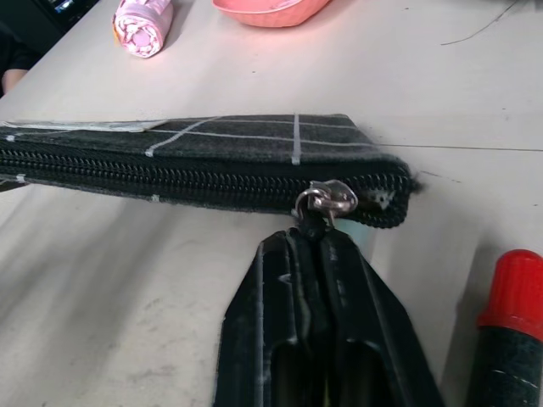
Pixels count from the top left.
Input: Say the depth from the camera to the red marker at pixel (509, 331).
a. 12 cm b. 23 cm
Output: a
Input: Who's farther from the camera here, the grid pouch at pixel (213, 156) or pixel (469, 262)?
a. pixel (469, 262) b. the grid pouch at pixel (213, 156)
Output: a
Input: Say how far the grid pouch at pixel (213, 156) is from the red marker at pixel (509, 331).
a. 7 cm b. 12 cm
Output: b
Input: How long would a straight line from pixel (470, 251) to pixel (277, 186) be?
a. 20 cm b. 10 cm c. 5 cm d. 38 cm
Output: b
